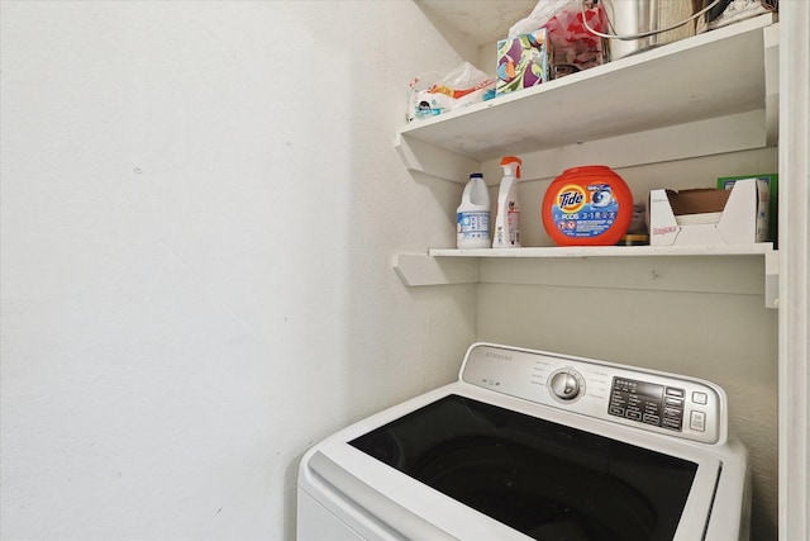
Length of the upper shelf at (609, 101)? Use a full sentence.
Measured along its longest side, the upper shelf at (609, 101) is about 95.9 cm.
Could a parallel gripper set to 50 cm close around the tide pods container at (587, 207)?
yes
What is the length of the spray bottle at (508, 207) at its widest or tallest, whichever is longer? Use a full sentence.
The real-world length of the spray bottle at (508, 207) comes to approximately 27.1 cm.
